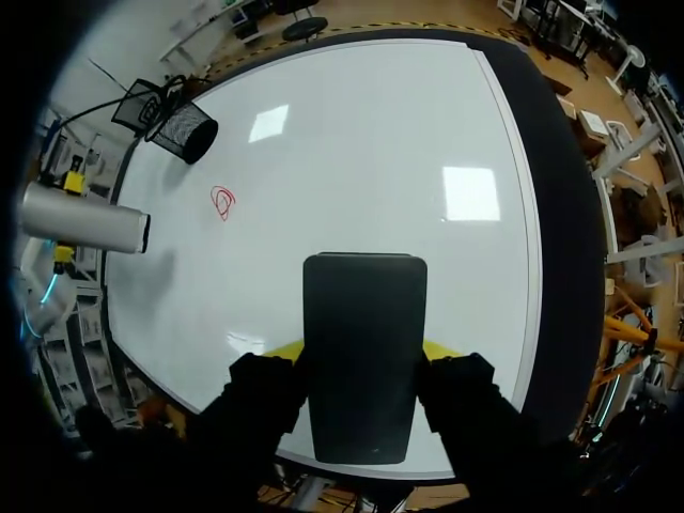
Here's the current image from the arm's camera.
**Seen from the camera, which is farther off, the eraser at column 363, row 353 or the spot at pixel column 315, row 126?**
The farther one is the spot at pixel column 315, row 126.

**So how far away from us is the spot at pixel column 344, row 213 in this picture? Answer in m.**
It's roughly 0.202 m from the lens.

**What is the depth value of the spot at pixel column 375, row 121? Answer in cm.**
It's roughly 20.7 cm from the lens.

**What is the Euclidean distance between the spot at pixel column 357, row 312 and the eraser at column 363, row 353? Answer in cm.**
Roughly 1.9 cm in a straight line.

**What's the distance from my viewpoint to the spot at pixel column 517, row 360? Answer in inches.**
That's 6.1 in.

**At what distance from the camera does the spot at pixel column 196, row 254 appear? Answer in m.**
I'd say 0.235 m.

